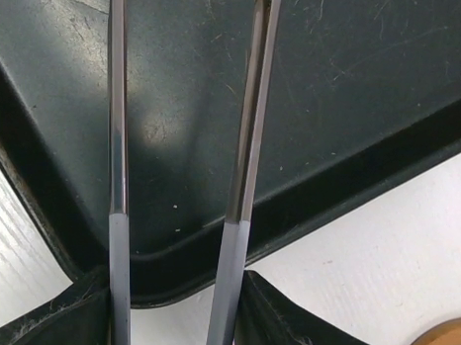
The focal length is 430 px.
[INFO] gripper advance to level with the black tray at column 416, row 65: 10.1 cm
[INFO] left/right shift for the black tray: 11.2 cm to the right
